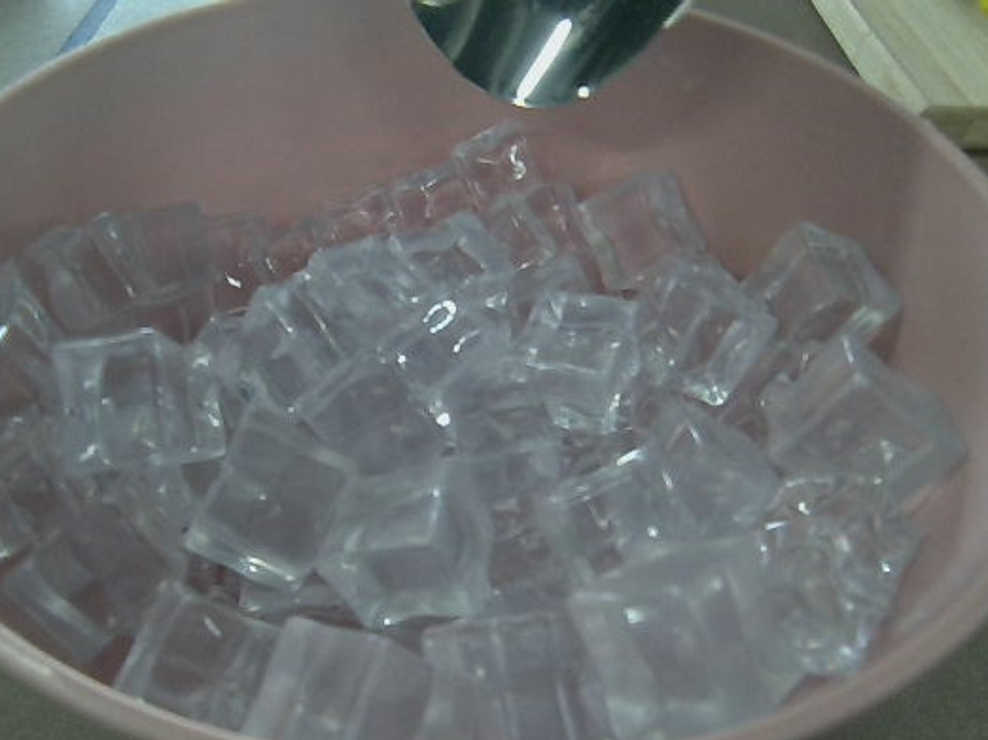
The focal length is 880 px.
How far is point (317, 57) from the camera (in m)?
0.214
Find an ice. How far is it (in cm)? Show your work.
Position in the image: (443, 493)
Opposite edges: (319, 557), (491, 532)
Apparent span = sqrt((491 - 319)^2 + (557 - 532)^2) = 174 px
True span ≈ 3.2 cm
Depth = focal length * true span / apparent span = 880 * 3.2 / 174 = 16.2 cm
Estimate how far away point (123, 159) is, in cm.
20.2
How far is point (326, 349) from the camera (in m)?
0.185
